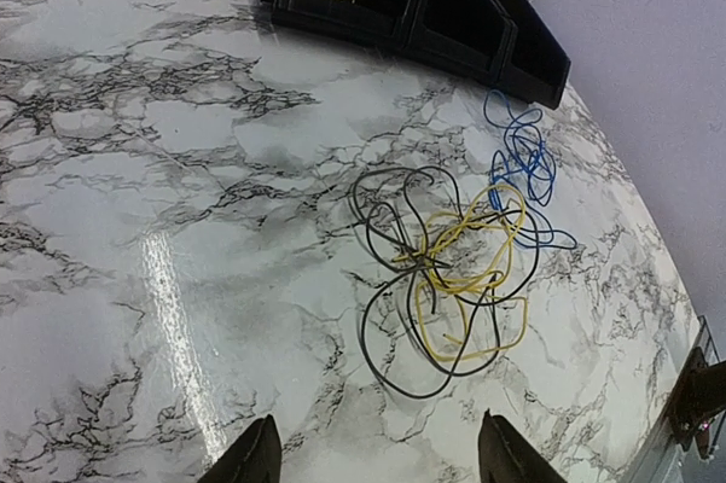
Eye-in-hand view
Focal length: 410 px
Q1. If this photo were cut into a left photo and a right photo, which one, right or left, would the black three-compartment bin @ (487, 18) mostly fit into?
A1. right

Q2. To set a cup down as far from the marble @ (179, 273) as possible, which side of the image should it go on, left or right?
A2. right

